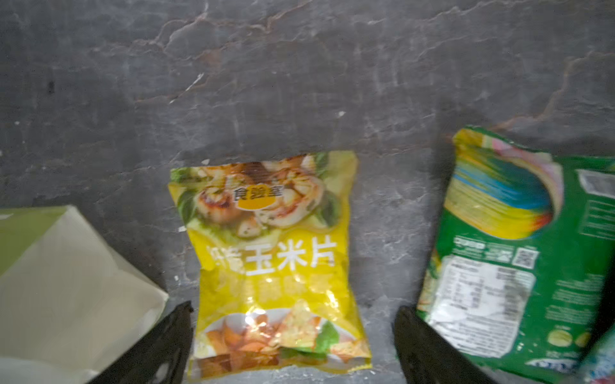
Which way is the flat glossy yellow chip packet at (276, 259) from the fingertips, left or right, and how far, in m? Digits only. Use signs: + is right. -0.009
Forward distance along the tool axis, fingertips to the flat glossy yellow chip packet at (276, 259), in m? Digits only. 0.036
